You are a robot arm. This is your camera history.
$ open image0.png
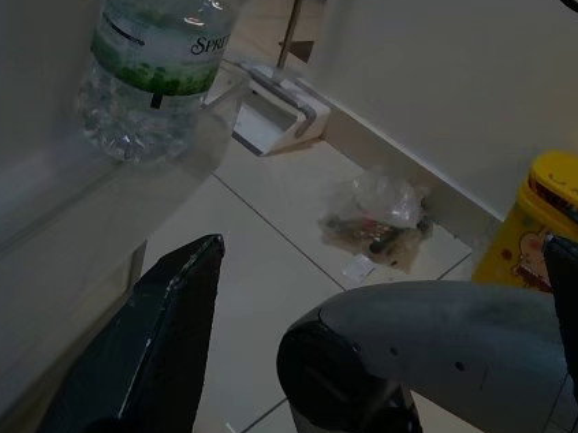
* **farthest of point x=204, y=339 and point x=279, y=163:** point x=279, y=163
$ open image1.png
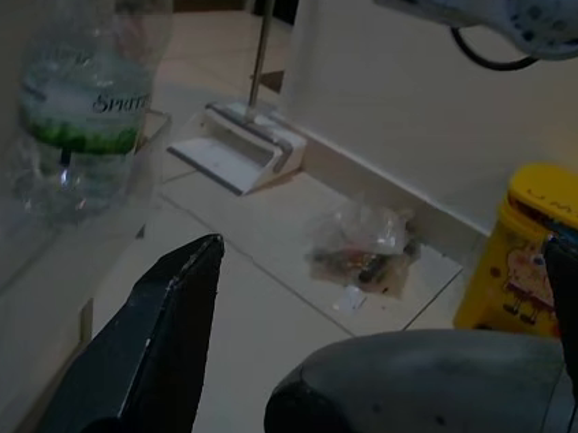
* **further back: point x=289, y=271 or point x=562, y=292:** point x=289, y=271
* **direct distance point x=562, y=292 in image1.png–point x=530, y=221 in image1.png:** 83.7 centimetres
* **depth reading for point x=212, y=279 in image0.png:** 10.9 centimetres
